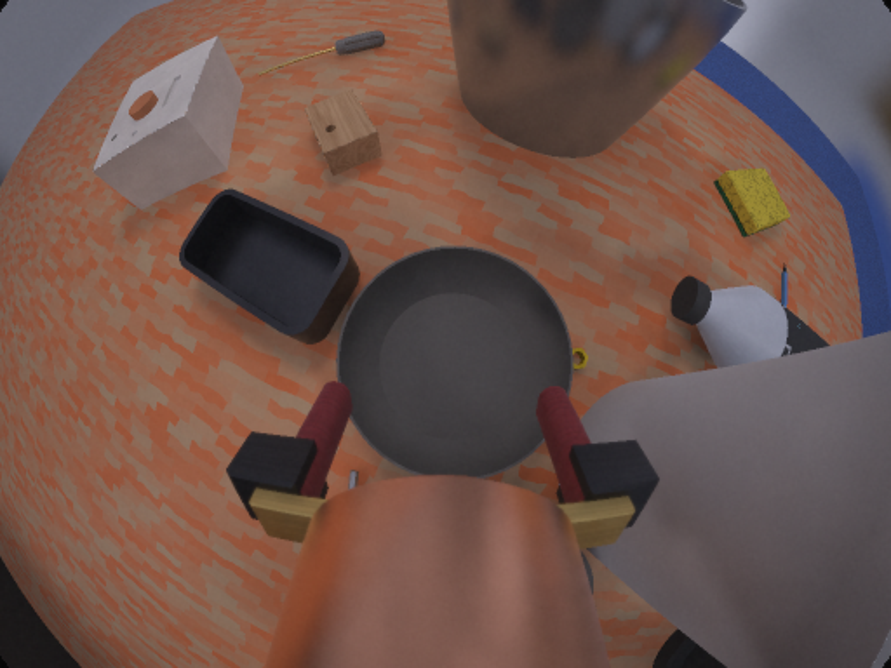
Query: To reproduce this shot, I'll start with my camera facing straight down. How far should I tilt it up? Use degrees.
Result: 11 deg
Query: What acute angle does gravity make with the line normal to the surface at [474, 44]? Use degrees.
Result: 81 deg
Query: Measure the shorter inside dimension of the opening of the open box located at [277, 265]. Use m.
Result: 0.054 m
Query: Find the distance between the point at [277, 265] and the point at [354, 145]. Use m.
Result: 0.099 m
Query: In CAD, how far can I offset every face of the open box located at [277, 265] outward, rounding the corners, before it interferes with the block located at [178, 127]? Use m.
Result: 0.055 m
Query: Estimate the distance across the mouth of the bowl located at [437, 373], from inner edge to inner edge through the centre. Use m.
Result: 0.122 m
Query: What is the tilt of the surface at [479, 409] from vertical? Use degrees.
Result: 90 deg
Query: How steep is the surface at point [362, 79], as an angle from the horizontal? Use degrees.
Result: 0 deg
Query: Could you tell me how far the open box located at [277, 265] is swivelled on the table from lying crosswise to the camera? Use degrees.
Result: 28 deg
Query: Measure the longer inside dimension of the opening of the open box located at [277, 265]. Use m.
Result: 0.113 m
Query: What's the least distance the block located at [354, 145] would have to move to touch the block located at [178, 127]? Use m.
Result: 0.080 m
